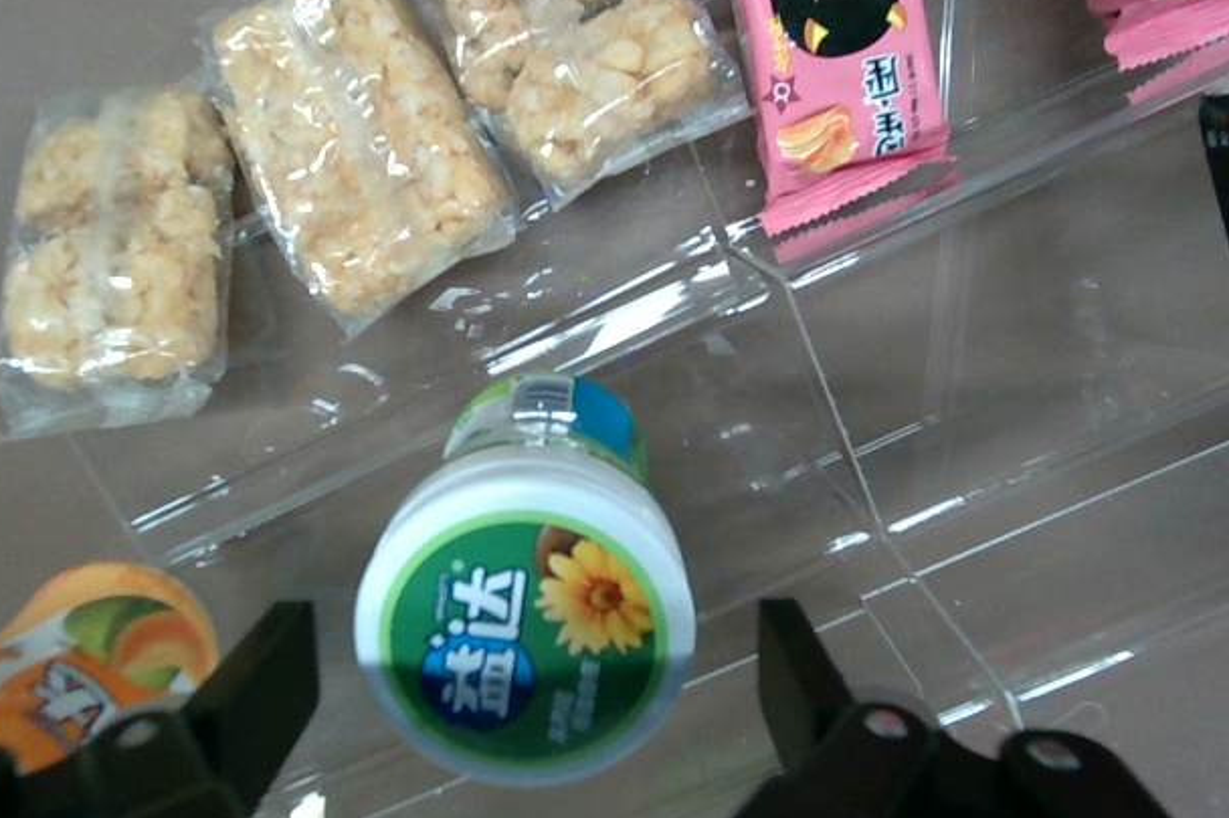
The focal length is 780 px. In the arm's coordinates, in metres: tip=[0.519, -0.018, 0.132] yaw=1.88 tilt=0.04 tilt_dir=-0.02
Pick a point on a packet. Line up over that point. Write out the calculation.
Packet: pixel (833, 27)
Spot straight below the gripper: (544, 609)
Gap right in the picture ≈ 0.076 m
Gap up in the picture ≈ 0.126 m
Picture right, in the arm's axes = (cos(yaw), sin(yaw)) = (cos(1.88), sin(1.88)) = (-0.304, 0.953)
Picture up, in the arm's axes = (-sin(yaw), cos(yaw)) = (-0.953, -0.304)
Move = gap right × picture right + gap up × picture up = 0.076 × (-0.304, 0.953) + 0.126 × (-0.953, -0.304) = (-0.143, 0.034) m
Goal = tip + move = (0.519, -0.018) + (-0.143, 0.034) = (0.376, 0.016) m
Length of the move = √((-0.143)² + 0.034²) = 0.147 m
Already lined up (within 0.02 m)? 0.147 ≥ 0.02, so no
